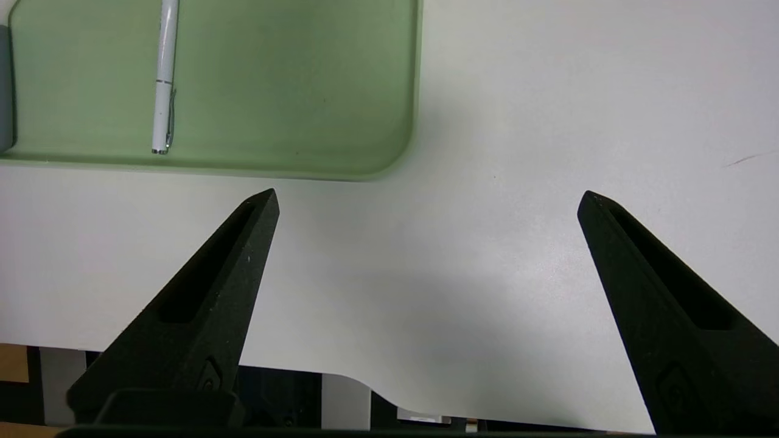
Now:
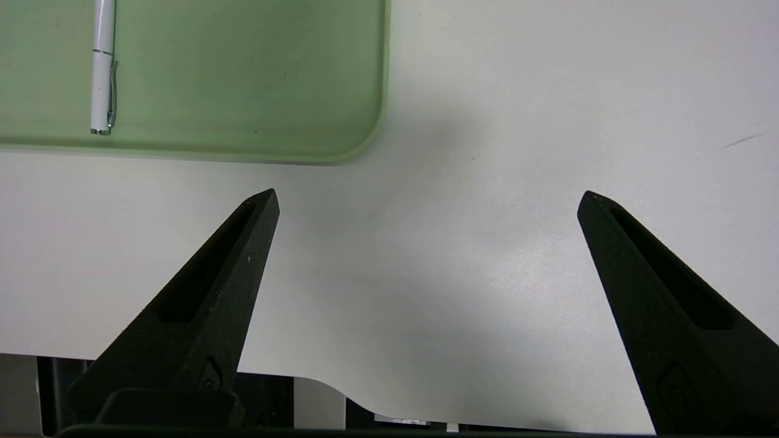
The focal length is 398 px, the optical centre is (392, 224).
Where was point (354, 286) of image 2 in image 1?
[384, 290]
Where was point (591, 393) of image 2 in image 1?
[602, 392]
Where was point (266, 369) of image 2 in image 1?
[297, 365]
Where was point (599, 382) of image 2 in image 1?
[609, 381]
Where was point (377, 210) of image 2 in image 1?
[406, 222]
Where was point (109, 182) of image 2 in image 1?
[166, 195]
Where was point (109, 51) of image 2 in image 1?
[170, 80]
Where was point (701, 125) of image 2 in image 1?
[704, 145]
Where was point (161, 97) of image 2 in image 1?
[213, 121]
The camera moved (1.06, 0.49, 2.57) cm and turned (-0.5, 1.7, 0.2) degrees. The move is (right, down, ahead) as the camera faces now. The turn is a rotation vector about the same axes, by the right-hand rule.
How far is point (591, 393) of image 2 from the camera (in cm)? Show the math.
Match in image 1: (602, 392)
Lens distortion: small
Without the rotation = (602, 392) rotated by (0.5, -1.7, -0.2) degrees = (587, 385)
Parallax in y = 385 - 393 = -8 px, too small to triangulate
Depth by eye ≈ 25.1 cm
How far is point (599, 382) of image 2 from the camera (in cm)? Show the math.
Match in image 1: (609, 381)
Lens distortion: small
Without the rotation = (609, 381) rotated by (0.5, -1.7, -0.2) degrees = (594, 374)
Parallax in y = 374 - 382 = -8 px, too small to triangulate
Depth by eye ≈ 24.9 cm
